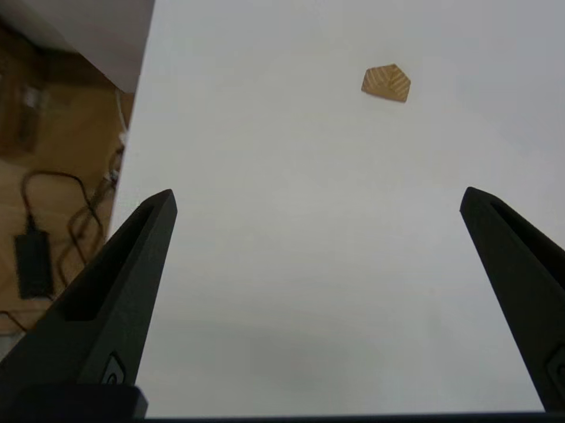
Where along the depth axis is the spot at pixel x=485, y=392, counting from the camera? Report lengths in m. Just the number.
0.358
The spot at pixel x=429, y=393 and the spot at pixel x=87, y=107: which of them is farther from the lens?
spot at pixel x=87, y=107
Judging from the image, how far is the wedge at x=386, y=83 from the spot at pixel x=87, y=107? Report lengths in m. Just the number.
1.090
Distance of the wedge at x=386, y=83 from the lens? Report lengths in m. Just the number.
0.383
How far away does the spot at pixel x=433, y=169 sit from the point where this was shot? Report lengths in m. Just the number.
0.382
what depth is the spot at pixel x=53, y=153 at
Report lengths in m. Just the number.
1.180
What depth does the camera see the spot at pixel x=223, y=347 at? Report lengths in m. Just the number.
0.372
